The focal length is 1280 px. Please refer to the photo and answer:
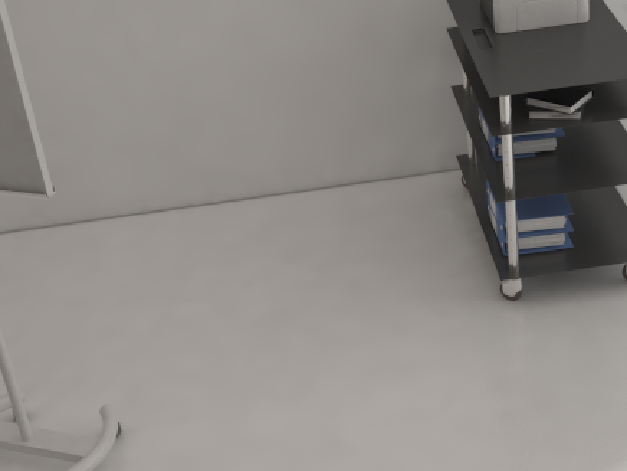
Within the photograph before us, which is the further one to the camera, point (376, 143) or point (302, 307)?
point (376, 143)

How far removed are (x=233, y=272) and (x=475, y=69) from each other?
123 centimetres

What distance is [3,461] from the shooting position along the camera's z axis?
422 centimetres

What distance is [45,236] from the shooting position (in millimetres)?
5455

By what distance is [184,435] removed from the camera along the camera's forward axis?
13.8ft

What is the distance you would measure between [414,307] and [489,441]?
0.80m

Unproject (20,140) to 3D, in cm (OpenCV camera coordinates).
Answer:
(-78, -25, 345)

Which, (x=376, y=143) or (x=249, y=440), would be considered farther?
(x=376, y=143)

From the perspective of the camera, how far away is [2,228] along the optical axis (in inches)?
218

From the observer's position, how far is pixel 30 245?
17.7 feet

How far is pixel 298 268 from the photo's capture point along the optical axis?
16.4 feet

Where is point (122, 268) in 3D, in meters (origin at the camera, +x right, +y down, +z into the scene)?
(-0.76, 0.13, 5.16)

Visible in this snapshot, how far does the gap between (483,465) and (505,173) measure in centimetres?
102

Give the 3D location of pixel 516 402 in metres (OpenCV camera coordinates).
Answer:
(0.66, 0.54, 4.13)

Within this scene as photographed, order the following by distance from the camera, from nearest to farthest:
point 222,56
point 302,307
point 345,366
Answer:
point 345,366 → point 302,307 → point 222,56

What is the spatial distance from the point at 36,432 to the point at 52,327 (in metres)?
0.76

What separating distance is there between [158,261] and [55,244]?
1.68 feet

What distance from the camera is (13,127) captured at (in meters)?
3.44

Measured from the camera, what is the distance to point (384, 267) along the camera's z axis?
492cm

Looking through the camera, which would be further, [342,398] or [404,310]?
[404,310]

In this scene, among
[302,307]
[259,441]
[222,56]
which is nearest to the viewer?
[259,441]

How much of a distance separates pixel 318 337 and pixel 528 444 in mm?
949

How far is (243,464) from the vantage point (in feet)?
13.3
